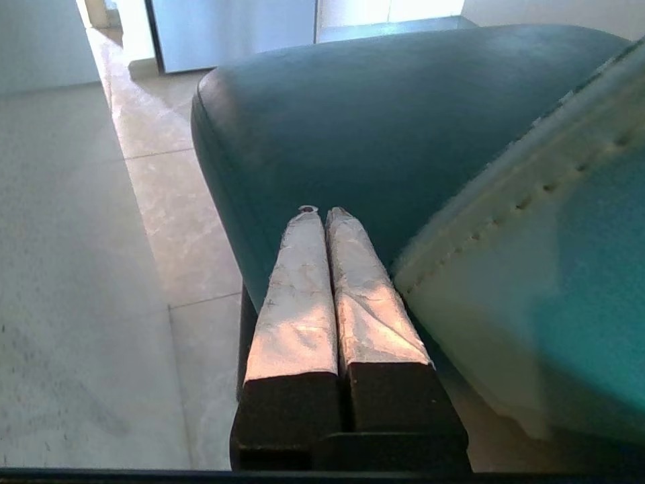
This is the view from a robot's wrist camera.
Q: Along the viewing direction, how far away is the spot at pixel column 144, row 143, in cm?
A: 143.5cm or so.
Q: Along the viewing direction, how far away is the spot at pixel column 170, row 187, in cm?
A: 127.1cm or so.
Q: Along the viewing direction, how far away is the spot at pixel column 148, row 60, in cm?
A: 165.6cm or so.
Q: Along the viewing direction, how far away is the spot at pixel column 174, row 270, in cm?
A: 103.3cm or so.
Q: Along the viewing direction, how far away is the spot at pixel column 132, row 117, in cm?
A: 155.4cm or so.
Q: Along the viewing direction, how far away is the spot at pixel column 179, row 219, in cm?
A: 116.9cm or so.
